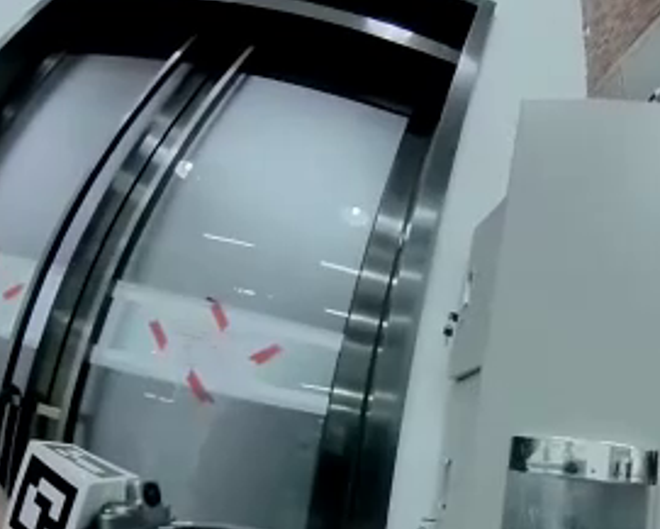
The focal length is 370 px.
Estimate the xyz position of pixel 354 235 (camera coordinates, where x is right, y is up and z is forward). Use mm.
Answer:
(77, 95, 1274)

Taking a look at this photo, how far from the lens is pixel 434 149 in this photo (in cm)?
115.0

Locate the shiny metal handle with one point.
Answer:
(568, 493)

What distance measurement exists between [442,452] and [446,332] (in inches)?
11.64

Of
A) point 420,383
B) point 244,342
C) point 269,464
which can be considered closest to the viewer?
point 420,383

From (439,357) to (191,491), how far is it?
75.5cm

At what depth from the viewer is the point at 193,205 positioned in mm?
1305

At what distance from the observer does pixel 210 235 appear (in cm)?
125.8

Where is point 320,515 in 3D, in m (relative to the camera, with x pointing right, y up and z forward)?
(-0.077, -0.646, 0.877)

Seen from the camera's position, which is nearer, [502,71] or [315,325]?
[315,325]

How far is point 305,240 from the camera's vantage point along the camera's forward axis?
1.264 m

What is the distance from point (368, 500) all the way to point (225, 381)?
531mm

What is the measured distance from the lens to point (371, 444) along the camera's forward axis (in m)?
0.768

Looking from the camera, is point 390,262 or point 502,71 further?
point 502,71

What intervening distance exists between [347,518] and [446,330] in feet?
1.755

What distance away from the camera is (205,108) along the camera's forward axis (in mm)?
1475

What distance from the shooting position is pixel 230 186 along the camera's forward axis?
1344 mm

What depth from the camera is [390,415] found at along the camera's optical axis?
0.789 metres
